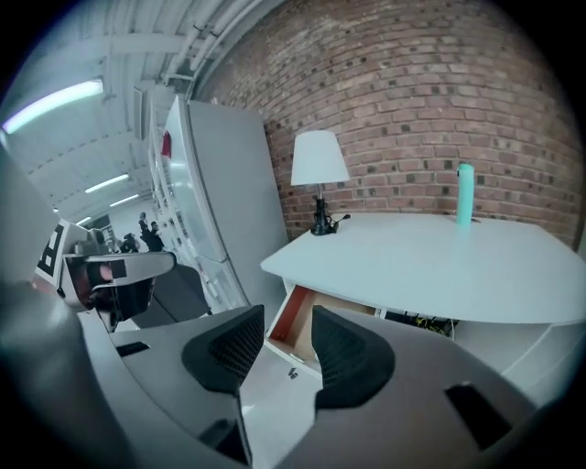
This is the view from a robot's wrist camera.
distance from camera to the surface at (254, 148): 29.3in
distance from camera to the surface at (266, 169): 33.1in
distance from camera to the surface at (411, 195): 20.9in
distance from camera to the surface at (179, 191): 26.5in
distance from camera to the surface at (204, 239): 25.9in
